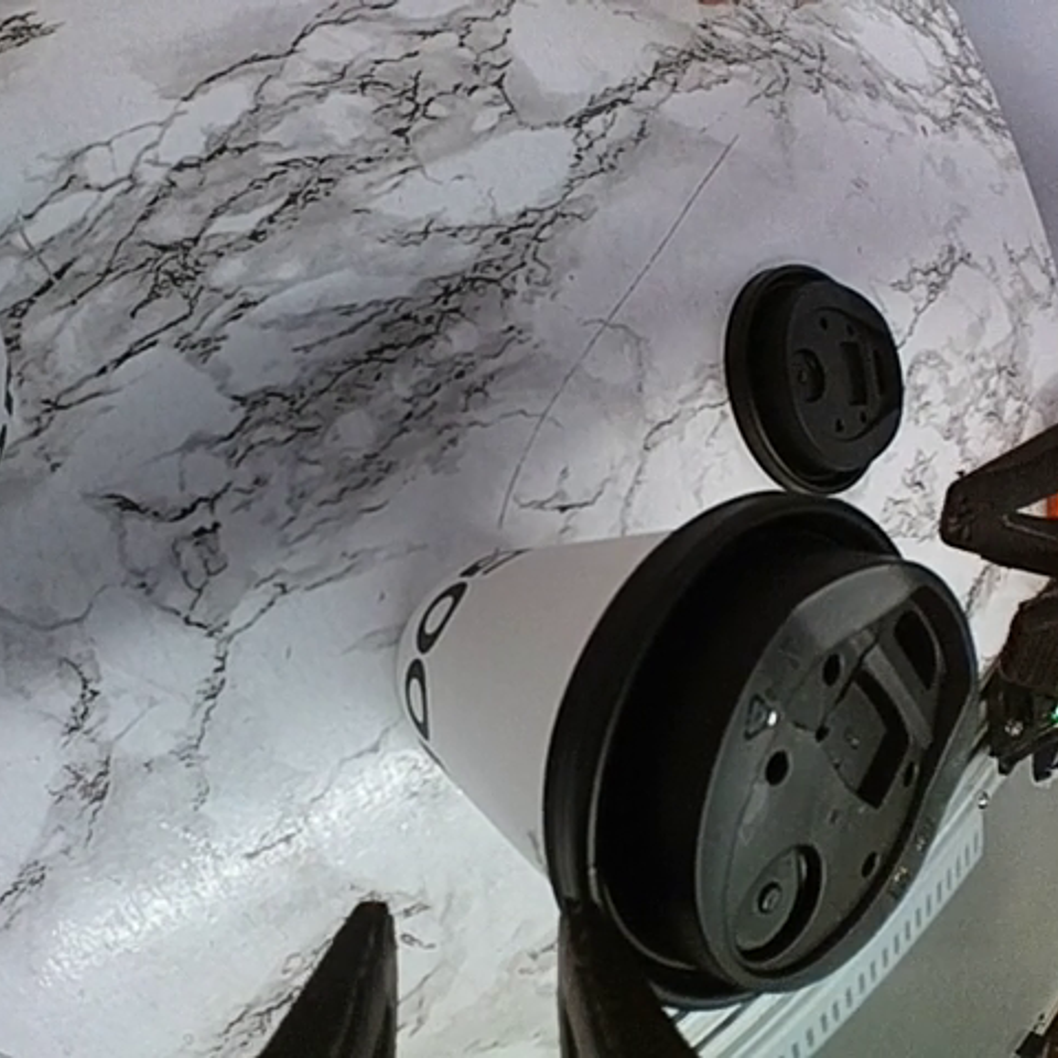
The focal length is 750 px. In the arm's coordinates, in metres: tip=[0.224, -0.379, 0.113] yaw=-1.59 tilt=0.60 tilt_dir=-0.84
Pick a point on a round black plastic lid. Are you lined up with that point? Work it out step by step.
Round black plastic lid: pixel (812, 351)
Going straight down, the gripper lands at: (300, 740)
Offset right in the picture ~ 0.176 m
Offset up in the picture ~ 0.113 m
Picture right, in the arm's axes = (cos(yaw), sin(yaw)) = (cos(-1.59), sin(-1.59)) = (-0.019, -1.000)
Picture up, in the arm's axes = (-sin(yaw), cos(yaw)) = (1.000, -0.019)
Move = offset right * picture right + offset up * picture up = 0.176 * (-0.019, -1.000) + 0.113 * (1.000, -0.019) = (0.110, -0.178) m
Goal = tip + move = (0.224, -0.379) + (0.110, -0.178) = (0.334, -0.557) m
Distance to move = sqrt(0.110**2 + (-0.178)**2) = 0.209 m
Lined up (within 0.02 m)? 0.209 >= 0.02, so no
